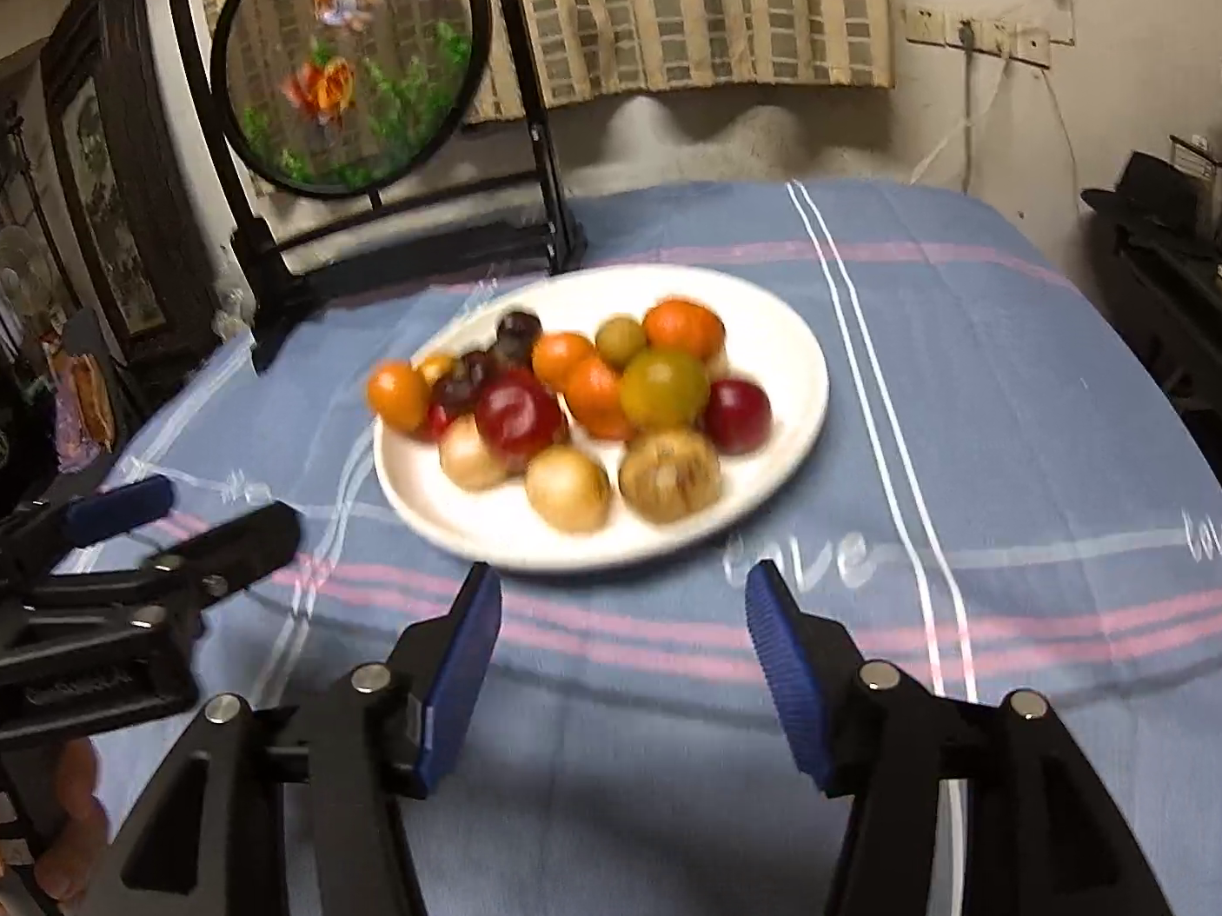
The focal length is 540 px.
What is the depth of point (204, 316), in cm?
116.3
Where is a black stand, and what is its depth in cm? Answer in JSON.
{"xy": [548, 241], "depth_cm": 41.3}
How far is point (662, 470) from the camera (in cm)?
22.2
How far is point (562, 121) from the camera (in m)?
0.940
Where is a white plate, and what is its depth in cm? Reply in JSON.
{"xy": [771, 342], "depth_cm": 30.7}
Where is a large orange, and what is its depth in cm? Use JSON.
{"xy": [679, 323], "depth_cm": 25.6}
